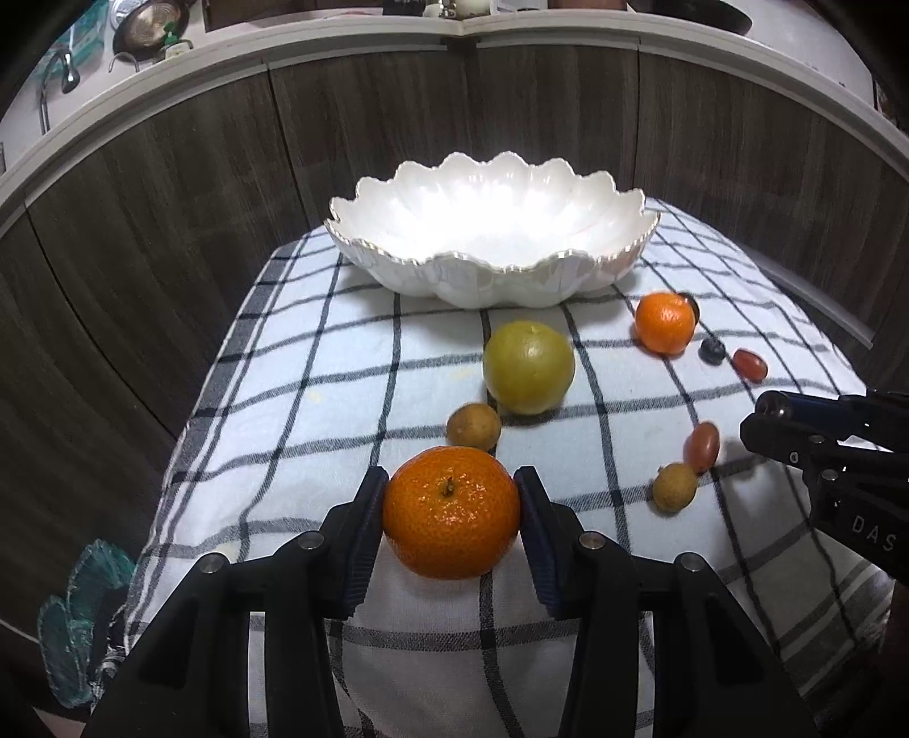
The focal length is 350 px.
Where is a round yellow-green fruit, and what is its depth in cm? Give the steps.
Position in the image: (528, 360)
Edge pixels: (528, 321), (528, 415)
Apparent size = 415 - 321 = 94 px
Physical size ≈ 4.6 cm
Distance from the camera = focal length × physical size / apparent size = 350 × 4.6 / 94 = 17.1 cm
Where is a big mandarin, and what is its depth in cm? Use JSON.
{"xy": [453, 506], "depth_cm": 9.2}
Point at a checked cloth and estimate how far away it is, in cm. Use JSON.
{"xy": [336, 375], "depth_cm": 21.7}
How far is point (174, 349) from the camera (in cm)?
41.1
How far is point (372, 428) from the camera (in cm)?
18.7
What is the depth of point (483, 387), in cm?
20.2
